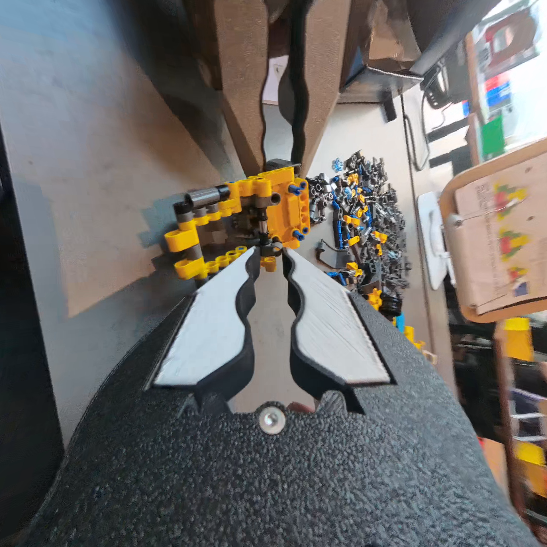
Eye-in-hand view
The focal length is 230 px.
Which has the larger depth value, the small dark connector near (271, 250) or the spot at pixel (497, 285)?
The spot at pixel (497, 285)

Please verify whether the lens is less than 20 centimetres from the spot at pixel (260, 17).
Yes

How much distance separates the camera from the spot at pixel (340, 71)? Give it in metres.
0.131 metres

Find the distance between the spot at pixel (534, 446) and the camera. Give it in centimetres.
148.3 centimetres

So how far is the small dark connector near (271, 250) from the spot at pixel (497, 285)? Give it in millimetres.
550 millimetres

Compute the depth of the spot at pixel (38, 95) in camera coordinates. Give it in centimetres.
10.8 centimetres

